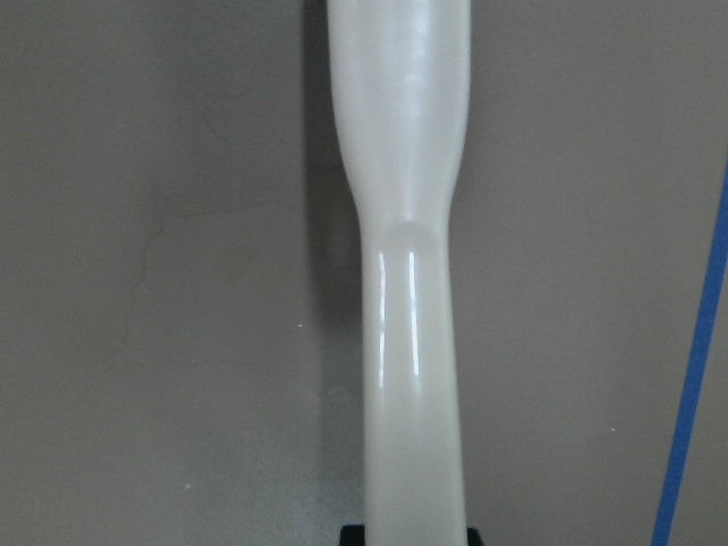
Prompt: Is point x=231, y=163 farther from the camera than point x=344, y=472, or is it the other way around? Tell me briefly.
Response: The farther one is point x=344, y=472.

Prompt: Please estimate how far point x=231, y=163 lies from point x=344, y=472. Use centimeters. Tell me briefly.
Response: approx 16.2cm

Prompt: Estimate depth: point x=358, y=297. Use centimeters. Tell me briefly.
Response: The camera is 25.0cm from point x=358, y=297.

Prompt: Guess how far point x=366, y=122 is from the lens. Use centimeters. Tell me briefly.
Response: 13.8cm from the camera.

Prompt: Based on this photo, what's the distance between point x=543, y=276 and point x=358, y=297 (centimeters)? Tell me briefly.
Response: approx 9.1cm

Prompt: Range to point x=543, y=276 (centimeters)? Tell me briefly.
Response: Estimated at 25.7cm.

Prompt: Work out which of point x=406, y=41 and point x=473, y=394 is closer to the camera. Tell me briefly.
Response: Point x=406, y=41 is closest.

